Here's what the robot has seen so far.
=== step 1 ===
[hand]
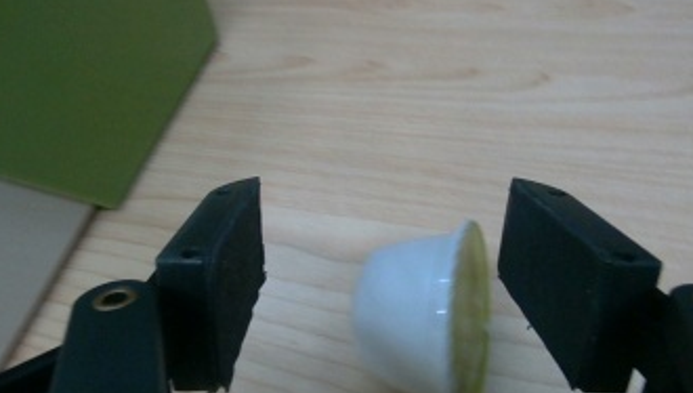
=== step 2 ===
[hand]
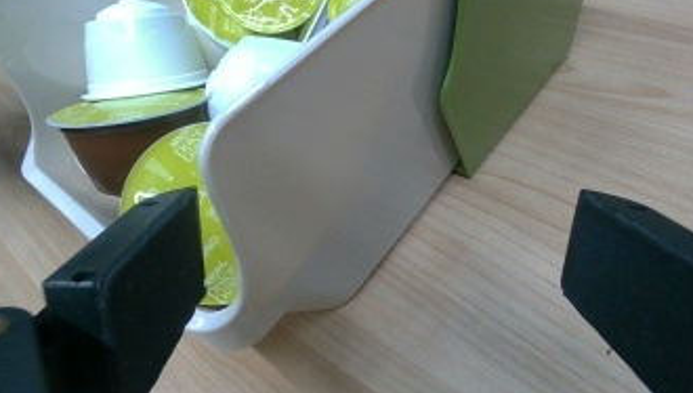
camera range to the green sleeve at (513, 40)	7.3 inches
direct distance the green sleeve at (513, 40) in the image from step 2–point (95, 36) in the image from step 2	6.3 inches
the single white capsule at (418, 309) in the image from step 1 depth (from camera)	4.2 inches
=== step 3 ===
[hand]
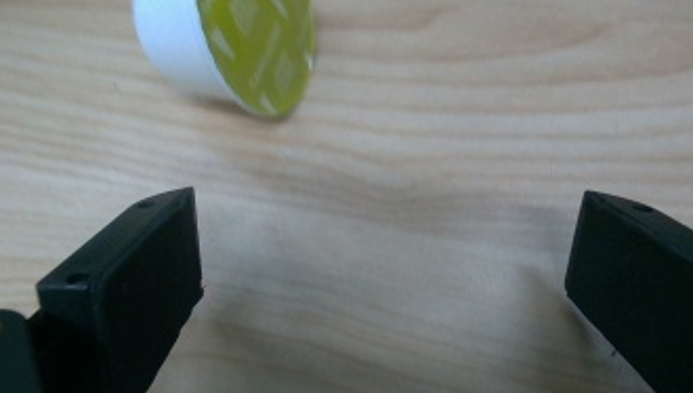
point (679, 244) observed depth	2.7 inches
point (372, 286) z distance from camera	4.2 inches
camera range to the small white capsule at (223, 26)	4.0 inches
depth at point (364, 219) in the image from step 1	7.0 inches
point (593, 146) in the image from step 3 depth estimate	4.9 inches
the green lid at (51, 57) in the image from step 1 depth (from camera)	5.7 inches
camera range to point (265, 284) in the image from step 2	5.0 inches
